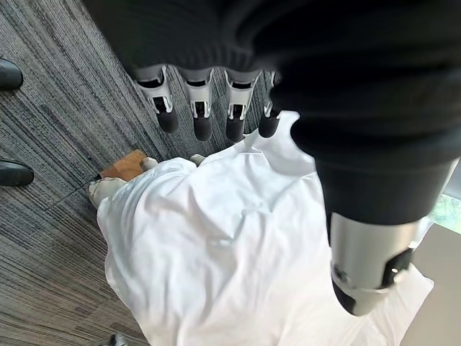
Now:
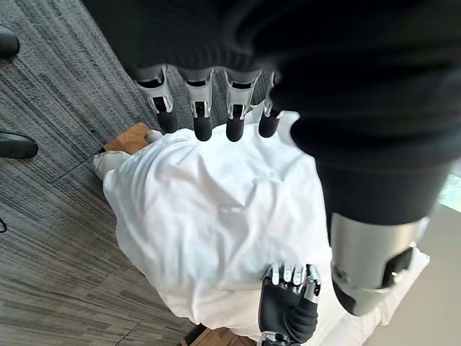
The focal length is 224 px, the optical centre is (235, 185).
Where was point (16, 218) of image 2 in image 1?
[7, 246]
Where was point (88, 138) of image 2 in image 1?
[84, 165]
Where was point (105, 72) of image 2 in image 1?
[105, 103]
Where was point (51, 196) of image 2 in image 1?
[44, 223]
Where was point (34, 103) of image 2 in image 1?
[33, 132]
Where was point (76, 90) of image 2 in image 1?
[76, 120]
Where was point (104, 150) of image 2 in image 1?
[100, 177]
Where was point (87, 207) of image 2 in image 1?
[80, 234]
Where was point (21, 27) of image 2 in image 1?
[26, 63]
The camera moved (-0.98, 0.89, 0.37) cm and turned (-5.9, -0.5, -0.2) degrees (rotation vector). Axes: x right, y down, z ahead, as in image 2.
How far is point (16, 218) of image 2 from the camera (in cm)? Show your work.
Same point in image 1: (7, 246)
Lens distortion: small
Without the rotation = (7, 246) rotated by (5.9, 0.5, 0.2) degrees = (16, 221)
Disparity in y = 221 - 218 = 3 px, too small to triangulate
Estimated depth ≈ 64.0 cm
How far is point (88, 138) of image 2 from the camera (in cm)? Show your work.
Same point in image 1: (84, 165)
Lens distortion: small
Without the rotation = (84, 165) rotated by (5.9, 0.5, 0.2) degrees = (85, 141)
Disparity in x = 85 - 88 = -3 px, too small to triangulate
Estimated depth ≈ 65.8 cm
